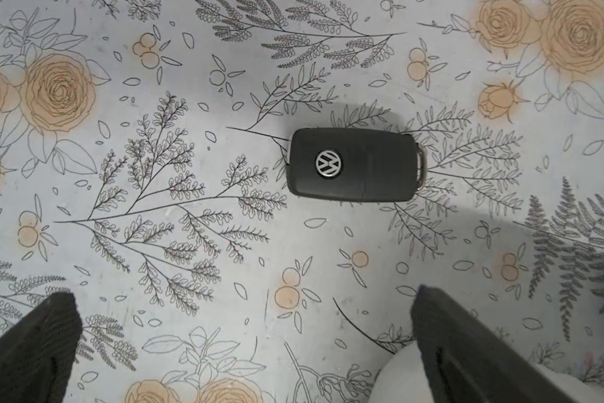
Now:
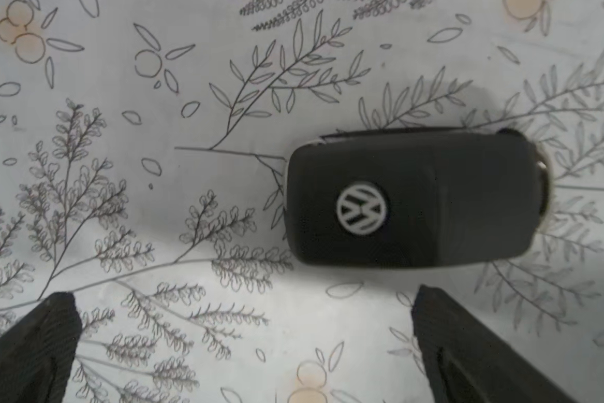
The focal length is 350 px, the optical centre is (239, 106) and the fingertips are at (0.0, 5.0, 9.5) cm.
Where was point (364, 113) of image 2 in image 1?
[333, 119]
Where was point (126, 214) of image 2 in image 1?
[191, 164]
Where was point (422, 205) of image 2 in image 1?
[358, 164]
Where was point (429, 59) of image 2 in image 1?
[369, 94]
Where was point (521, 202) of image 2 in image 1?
[409, 168]
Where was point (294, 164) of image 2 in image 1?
[296, 136]
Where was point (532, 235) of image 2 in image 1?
[417, 193]
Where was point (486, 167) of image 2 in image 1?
[392, 146]
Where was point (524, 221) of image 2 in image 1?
[410, 178]
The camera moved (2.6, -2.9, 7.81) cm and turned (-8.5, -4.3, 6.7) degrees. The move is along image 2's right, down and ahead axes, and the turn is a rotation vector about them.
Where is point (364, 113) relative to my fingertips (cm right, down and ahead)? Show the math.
Match in image 1: (333, 119)
Lens distortion: small
Without the rotation = (333, 119) rotated by (8.5, 4.3, -6.7) degrees = (360, 54)
Parallax in y = 54 - 113 = -59 px
Pixels from centre = 54 - 106 = -52 px
Depth = (focal length × move down - pixels from centre × move ahead) / parallax = (350 × (-2.9) - (-52) × 7.81) / (-59) = (-1015 - (-406.12)) / (-59) = -608.88 / (-59) = 10.3 cm
Right of the camera = (x - centre x) × depth / focal length = (364 - 239) × 10.3 / 350 = 3.7 cm
Down from the camera = (y - centre y) × depth / focal length = (113 - 106) × 10.3 / 350 = 0.2 cm
From the fingertips = (right, down, depth) - fingertips = (3.7, 0.2, 10.3) - (0.0, 5.0, 9.5) = (3.7, -4.8, 0.8) cm
Between the fingers? no
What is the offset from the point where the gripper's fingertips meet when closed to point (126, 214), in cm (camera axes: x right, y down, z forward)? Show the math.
Match in image 1: (191, 164)
Lens distortion: small
Without the rotation = (191, 164) rotated by (8.5, 4.3, -6.7) degrees = (222, 115)
Parallax in y = 115 - 214 = -99 px
Pixels from centre = 115 - 106 = 9 px
Depth = (focal length × move down - pixels from centre × move ahead) / parallax = (350 × (-2.9) - 9 × 7.81) / (-99) = (-1015 - 70.29) / (-99) = -1085.29 / (-99) = 11.0 cm
Right of the camera ≈ -3.6 cm
Down from the camera ≈ 3.2 cm
From the fingertips = (right, down, depth) - fingertips = (-3.6, 3.2, 11.0) - (0.0, 5.0, 9.5) = (-3.6, -1.8, 1.5) cm
Between the fingers? no
